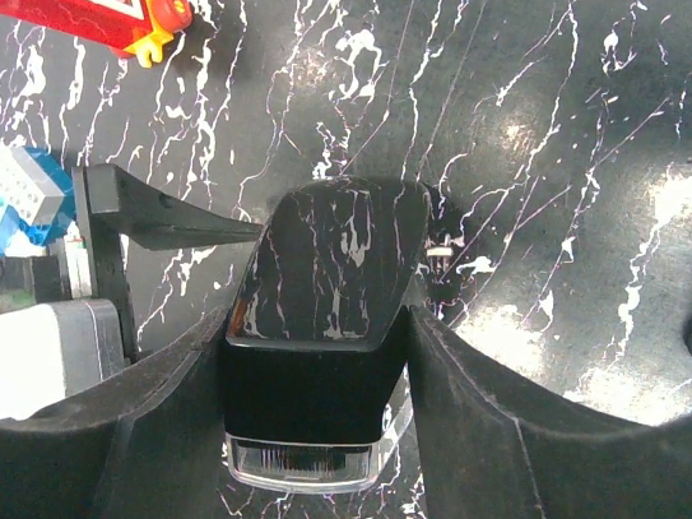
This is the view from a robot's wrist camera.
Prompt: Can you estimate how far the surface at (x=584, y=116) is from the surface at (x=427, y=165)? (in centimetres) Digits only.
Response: 8.6

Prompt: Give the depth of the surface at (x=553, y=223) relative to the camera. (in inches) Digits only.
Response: 10.8

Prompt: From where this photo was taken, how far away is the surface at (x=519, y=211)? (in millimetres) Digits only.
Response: 280

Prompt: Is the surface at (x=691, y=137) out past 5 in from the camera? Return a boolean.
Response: true

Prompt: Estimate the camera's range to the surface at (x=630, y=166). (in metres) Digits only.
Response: 0.256

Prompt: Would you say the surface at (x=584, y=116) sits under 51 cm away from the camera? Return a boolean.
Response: true

